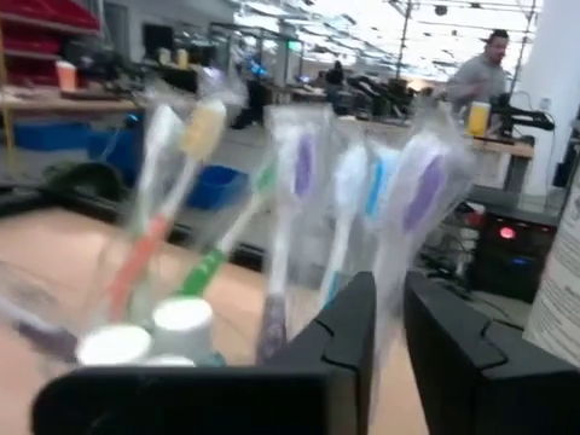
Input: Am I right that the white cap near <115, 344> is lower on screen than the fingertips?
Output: yes
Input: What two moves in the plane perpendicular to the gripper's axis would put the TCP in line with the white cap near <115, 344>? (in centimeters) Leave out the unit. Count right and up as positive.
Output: (-9.3, -3.3)
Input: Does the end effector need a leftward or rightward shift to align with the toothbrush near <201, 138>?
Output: left
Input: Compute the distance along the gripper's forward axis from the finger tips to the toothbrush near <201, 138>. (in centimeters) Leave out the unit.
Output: 10.6
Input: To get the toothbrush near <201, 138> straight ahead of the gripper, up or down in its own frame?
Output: up
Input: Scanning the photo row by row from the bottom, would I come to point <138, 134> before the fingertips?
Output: no
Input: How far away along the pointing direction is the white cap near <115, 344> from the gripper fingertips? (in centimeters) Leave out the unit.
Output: 1.5
